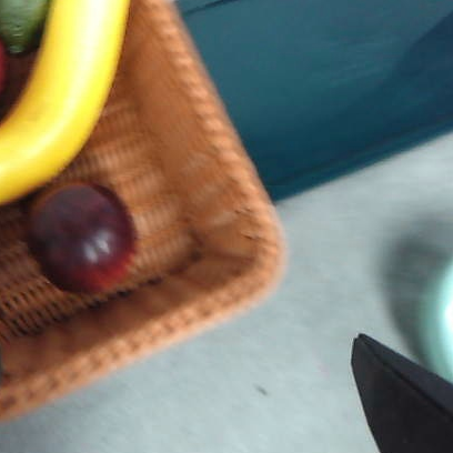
Q1. How wide is the dark maroon plum, for grasping purposes?
A) 3.2 centimetres
B) 5.5 centimetres
C) 1.9 centimetres
A1. B

Q2. how far away is the dark maroon plum from the camera in this shot
A) 12.7 centimetres
B) 25.0 centimetres
C) 17.8 centimetres
A2. B

